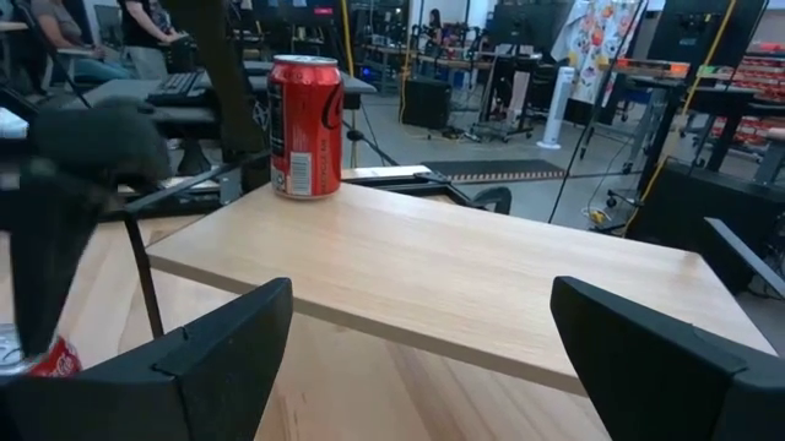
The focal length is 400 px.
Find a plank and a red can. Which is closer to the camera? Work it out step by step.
Plank: at (466, 276), depth ≈ 28.6 cm
Red can: at (304, 126), depth ≈ 34.1 cm
Compare the depths: 28.6 < 34.1
Closer to the camera: plank
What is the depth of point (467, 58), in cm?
473.3
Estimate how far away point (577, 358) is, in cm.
9.5
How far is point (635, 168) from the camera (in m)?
3.644
